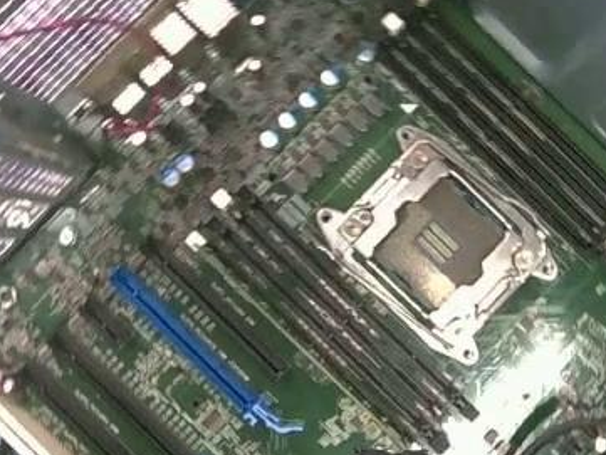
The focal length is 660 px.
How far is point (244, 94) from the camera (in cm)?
32.1
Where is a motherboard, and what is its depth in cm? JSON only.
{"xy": [339, 239], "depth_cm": 31.6}
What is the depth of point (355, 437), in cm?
31.4
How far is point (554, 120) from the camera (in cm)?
32.4
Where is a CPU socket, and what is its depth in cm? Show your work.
Location: (437, 242)
Edges: (374, 181), (504, 303)
Size in pixels = sqrt((504 - 374)^2 + (303 - 181)^2) = 178 px
Real size ≈ 8.4 cm
Depth = focal length * real size / size in pixels = 660 * 8.4 / 178 = 31.1 cm
